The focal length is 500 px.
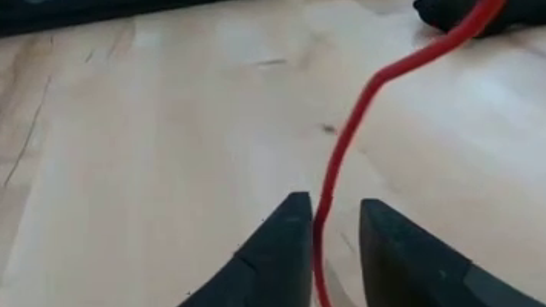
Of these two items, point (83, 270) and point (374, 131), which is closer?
point (83, 270)

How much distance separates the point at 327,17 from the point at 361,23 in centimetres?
3.3

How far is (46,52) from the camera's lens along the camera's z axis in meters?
0.366

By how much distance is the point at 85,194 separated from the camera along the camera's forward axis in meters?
0.199

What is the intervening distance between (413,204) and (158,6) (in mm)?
335

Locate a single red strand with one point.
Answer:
(417, 60)

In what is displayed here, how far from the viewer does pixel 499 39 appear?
0.975 ft

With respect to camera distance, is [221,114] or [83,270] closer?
[83,270]

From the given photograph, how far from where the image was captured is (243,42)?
34.1cm

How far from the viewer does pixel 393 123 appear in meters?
0.221

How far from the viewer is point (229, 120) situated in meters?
0.240

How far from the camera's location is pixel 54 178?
0.693 feet

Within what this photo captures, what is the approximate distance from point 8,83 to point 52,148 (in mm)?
111

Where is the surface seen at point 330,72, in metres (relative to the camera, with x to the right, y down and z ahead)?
(0.033, -0.046, 0.277)

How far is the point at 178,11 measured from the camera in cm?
42.9

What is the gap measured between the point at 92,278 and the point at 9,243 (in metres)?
0.042

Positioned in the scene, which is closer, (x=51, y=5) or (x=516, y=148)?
(x=516, y=148)

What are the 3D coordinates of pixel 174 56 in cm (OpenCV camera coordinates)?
(-6.6, -6.5, 33.1)
